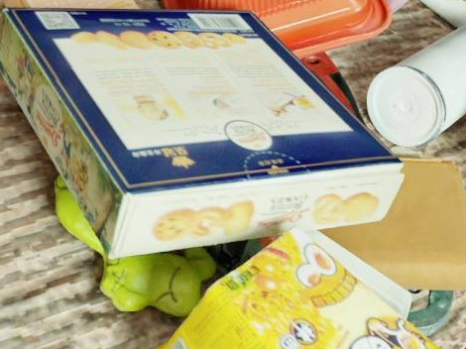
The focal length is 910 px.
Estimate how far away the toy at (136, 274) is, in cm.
52.1
